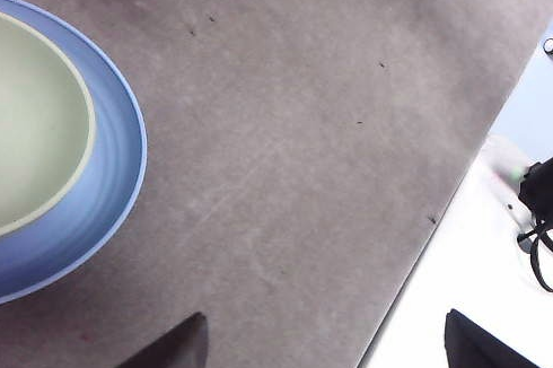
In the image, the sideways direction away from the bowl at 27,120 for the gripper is right.
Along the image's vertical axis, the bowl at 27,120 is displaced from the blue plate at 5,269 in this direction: up.
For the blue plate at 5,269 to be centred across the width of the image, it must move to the right.
